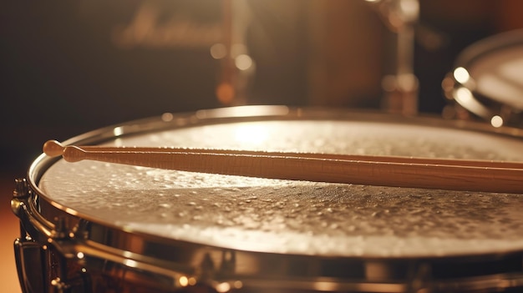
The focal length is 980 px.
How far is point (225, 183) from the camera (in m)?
0.631
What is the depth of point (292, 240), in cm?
52.2
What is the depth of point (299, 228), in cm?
54.1
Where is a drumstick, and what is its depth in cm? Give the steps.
Position in the image: (314, 168)
Edges: (43, 151), (521, 178)
Apparent size = sqrt((521 - 43)^2 + (178 - 151)^2) = 479 px
Actual size: about 29.0 cm
Depth = focal length * actual size / apparent size = 980 * 29.0 / 479 = 59.3 cm
